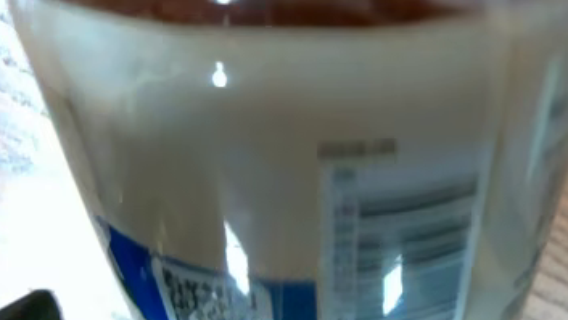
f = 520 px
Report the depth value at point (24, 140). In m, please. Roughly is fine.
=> 0.13 meters
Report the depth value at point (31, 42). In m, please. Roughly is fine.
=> 0.11 meters
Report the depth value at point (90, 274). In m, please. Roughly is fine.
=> 0.16 meters
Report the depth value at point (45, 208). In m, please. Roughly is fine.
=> 0.15 meters
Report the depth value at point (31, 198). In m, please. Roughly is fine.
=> 0.14 meters
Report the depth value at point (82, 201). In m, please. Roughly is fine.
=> 0.14 meters
